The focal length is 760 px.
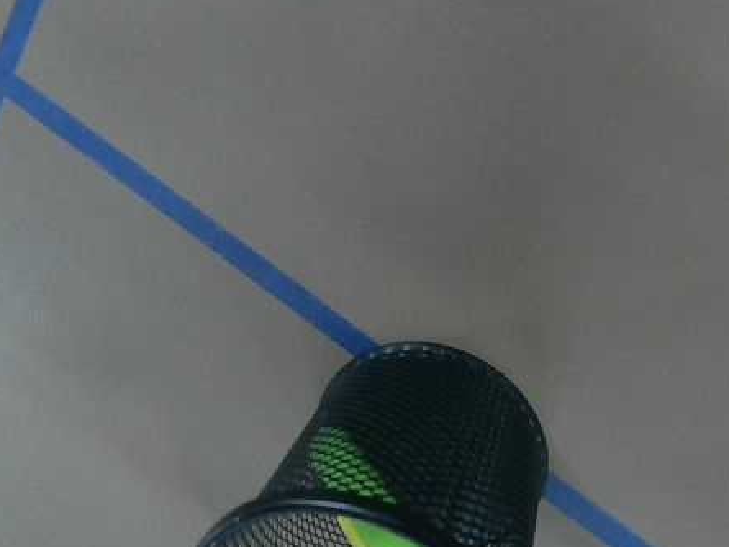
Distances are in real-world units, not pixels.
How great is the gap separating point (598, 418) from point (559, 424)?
1.3cm

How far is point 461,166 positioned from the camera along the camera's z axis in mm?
236

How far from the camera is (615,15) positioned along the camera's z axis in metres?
0.211

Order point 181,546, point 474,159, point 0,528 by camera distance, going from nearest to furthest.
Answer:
point 474,159 → point 181,546 → point 0,528

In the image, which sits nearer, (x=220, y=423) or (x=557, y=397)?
(x=557, y=397)

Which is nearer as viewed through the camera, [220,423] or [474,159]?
[474,159]

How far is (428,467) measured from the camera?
199 mm

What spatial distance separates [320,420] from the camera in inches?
9.08

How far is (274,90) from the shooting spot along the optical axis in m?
0.245

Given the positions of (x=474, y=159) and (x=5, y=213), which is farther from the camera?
(x=5, y=213)

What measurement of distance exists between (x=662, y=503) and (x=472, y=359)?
3.02 inches

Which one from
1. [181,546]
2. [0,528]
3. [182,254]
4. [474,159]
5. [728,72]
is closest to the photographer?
[728,72]

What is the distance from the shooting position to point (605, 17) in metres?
0.212

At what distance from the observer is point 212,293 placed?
0.276 meters

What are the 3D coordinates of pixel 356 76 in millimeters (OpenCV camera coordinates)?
(-3, -62, 236)

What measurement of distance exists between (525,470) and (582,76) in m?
0.118

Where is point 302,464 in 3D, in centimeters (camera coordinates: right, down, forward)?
(-1.7, 5.1, 20.5)

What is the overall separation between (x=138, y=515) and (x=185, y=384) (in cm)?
7.1

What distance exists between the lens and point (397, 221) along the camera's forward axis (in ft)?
0.813

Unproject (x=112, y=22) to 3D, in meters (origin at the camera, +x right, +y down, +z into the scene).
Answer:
(-0.087, -0.087, 0.253)

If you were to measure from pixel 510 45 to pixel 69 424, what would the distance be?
233 millimetres

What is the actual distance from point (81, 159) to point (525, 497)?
19.2 centimetres

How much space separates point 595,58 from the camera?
0.709 ft
